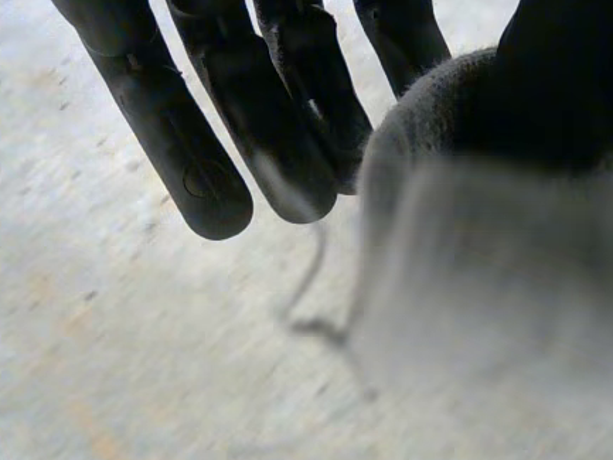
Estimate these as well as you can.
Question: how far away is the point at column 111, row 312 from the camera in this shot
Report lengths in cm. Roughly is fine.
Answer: 66 cm

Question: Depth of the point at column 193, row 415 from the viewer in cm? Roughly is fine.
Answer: 62 cm

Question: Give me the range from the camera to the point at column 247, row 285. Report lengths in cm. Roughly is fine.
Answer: 67 cm

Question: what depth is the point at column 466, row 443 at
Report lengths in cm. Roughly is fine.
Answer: 60 cm

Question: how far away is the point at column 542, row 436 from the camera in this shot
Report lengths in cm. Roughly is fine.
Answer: 60 cm

